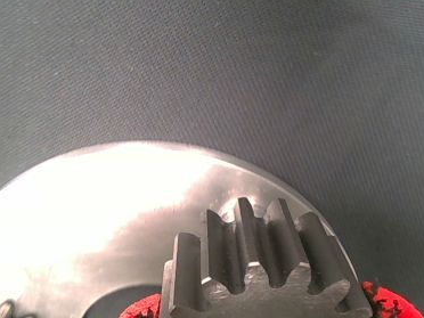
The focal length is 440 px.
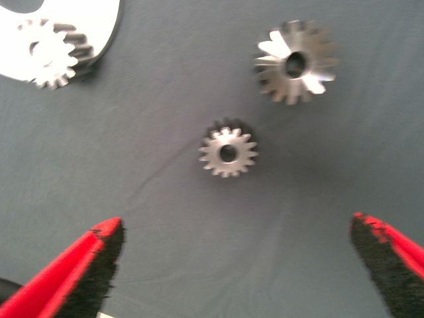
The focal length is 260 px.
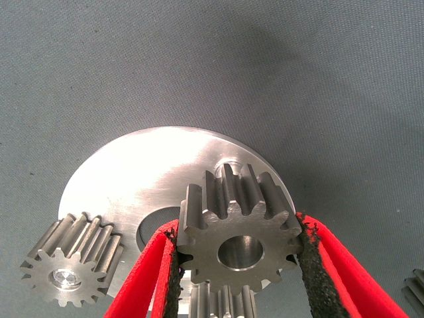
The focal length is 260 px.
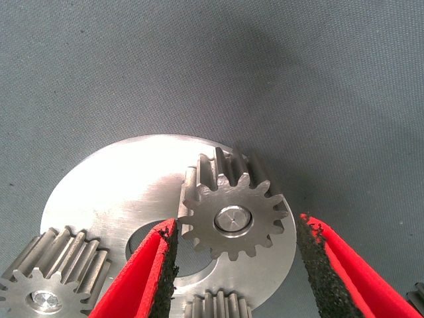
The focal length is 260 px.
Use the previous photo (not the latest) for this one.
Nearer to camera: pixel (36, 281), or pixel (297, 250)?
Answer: pixel (297, 250)
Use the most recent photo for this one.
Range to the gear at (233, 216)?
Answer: 0.095 meters
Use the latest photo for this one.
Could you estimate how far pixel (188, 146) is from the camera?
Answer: 0.116 meters
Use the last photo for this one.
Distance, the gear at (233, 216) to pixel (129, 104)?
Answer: 0.066 meters
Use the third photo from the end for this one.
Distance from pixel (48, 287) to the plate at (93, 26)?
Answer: 0.170 meters
